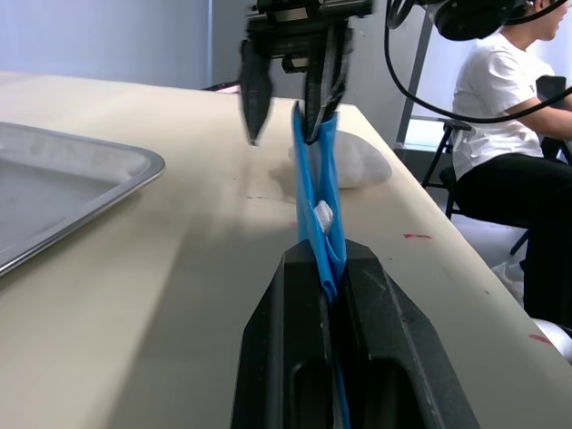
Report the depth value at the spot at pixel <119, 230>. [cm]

about 22.3 cm

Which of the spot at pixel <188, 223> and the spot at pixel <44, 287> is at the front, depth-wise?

the spot at pixel <44, 287>

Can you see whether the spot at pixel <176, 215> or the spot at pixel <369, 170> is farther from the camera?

the spot at pixel <369, 170>

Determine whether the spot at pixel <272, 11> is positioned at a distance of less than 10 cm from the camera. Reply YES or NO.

NO

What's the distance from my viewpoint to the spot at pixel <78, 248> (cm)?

about 20.3 cm

